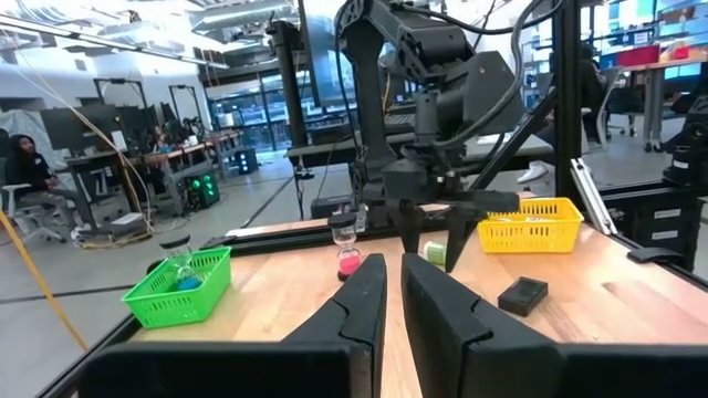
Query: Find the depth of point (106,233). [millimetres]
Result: Depth: 3633 mm.
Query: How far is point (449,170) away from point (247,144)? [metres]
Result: approx 4.690 m
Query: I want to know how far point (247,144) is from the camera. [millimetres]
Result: Maybe 4754 mm.
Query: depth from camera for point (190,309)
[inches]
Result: It's roughly 19.4 in from the lens.
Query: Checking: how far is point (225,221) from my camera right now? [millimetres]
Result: Estimated at 3485 mm.
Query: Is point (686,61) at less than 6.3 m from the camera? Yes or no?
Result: Yes.
